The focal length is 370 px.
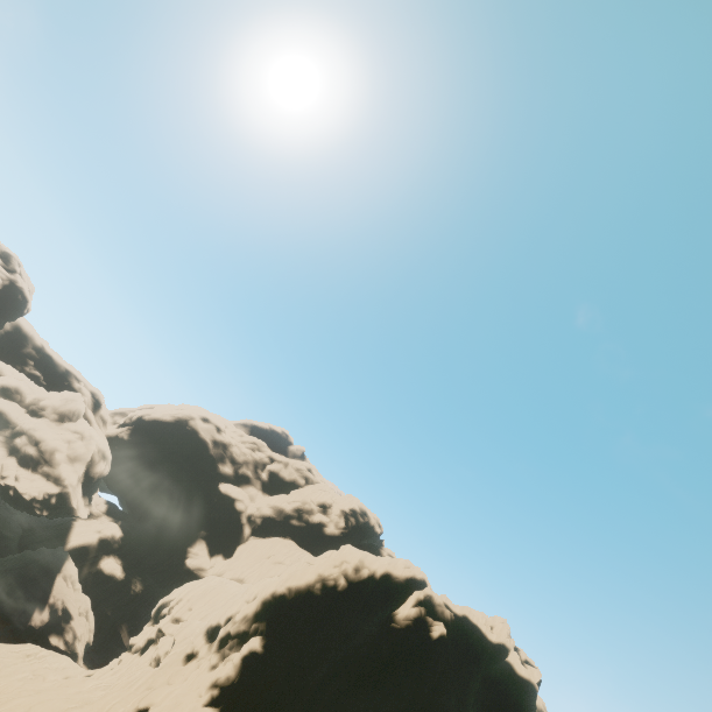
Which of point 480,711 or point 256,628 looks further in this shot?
point 480,711

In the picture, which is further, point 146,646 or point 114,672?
point 146,646

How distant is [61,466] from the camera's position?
71.0 m

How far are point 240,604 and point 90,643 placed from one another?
53966 millimetres

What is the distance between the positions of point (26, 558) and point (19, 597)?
353 inches

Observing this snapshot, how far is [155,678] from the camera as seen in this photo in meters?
32.2

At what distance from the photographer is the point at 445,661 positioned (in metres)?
31.6

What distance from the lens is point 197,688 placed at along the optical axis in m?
30.6

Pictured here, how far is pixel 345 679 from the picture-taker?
2964cm

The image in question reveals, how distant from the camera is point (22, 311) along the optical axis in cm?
6421

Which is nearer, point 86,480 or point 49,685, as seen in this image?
point 49,685

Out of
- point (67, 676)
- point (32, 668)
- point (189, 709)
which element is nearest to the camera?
point (189, 709)

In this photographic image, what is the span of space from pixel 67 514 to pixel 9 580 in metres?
11.3

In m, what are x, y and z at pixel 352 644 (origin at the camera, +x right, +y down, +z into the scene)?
(-0.28, 24.77, 31.66)

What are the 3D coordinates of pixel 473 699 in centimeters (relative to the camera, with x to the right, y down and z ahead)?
(1110, 3244, 3473)

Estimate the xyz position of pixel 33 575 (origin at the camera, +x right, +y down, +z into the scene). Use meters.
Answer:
(-54.20, 36.91, 62.77)

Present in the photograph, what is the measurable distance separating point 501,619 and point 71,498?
2929 inches

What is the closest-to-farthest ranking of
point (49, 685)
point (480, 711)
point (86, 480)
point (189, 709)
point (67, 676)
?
point (189, 709), point (480, 711), point (49, 685), point (67, 676), point (86, 480)

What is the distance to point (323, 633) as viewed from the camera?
32266mm

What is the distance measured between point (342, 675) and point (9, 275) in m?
75.7

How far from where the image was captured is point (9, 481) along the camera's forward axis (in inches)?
2457

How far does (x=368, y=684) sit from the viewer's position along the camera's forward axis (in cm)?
2920

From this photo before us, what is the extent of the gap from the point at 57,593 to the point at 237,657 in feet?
170
